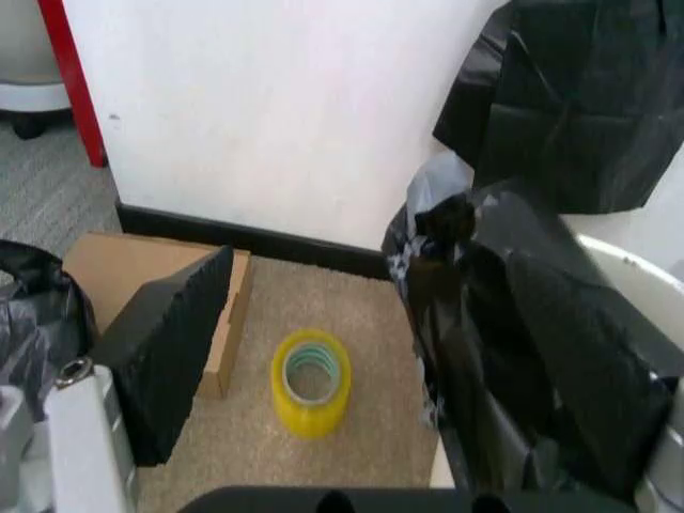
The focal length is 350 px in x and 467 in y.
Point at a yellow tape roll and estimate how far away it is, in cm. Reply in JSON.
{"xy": [310, 419], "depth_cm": 49.7}
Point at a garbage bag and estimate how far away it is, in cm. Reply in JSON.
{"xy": [48, 328], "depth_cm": 41.5}
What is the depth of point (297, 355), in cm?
55.5
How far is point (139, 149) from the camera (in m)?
0.614
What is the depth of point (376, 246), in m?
0.676
